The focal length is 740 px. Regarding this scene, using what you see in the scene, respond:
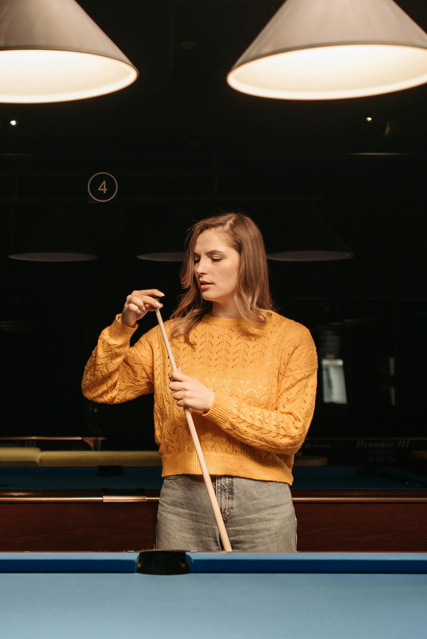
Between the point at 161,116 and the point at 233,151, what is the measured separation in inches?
37.0

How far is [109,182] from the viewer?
5292 mm

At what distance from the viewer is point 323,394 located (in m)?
7.97

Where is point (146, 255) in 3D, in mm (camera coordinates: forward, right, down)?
(4654, -428, -408)

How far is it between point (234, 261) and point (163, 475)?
2.29 ft

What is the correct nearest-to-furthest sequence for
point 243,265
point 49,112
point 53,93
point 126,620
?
point 126,620 → point 53,93 → point 243,265 → point 49,112

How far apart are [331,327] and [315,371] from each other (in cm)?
561

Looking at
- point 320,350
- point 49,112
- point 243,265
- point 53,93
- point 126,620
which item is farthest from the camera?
point 320,350

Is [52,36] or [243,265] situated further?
[243,265]

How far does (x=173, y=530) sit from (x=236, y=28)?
290cm

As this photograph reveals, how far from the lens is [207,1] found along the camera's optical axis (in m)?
3.61

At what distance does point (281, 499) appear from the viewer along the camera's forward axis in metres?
2.17

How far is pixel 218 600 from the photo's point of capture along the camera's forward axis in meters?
1.42

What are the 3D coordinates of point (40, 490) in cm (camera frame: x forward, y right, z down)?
(293, -69, 68)

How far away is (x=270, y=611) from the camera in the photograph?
53.1 inches

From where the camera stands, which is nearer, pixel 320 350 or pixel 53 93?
pixel 53 93

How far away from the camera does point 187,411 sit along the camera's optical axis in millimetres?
2123

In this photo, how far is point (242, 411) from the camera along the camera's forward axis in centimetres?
208

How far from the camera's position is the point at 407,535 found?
2.91 meters

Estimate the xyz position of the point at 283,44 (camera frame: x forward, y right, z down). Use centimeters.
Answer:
(156, 15, -58)

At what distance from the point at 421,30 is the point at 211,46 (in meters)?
2.89

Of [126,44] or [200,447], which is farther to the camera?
[126,44]

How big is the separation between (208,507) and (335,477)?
1.96 meters
